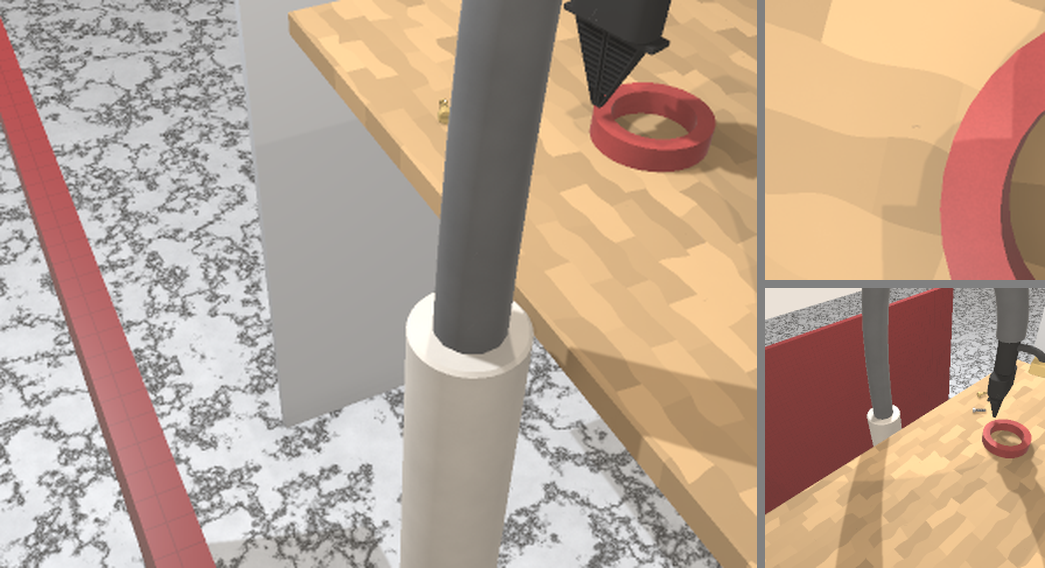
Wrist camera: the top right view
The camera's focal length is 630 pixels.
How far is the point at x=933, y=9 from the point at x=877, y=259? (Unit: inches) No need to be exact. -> The distance is about 3 inches.
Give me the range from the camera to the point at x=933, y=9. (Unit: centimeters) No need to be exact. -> Roughly 19 centimeters.
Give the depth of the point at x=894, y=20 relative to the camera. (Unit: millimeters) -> I'd say 190 millimeters.
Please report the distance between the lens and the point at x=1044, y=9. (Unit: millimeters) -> The point at x=1044, y=9 sits about 179 millimeters away.
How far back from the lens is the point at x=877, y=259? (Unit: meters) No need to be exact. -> It's 0.19 meters away.
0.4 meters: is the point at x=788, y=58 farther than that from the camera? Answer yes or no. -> no
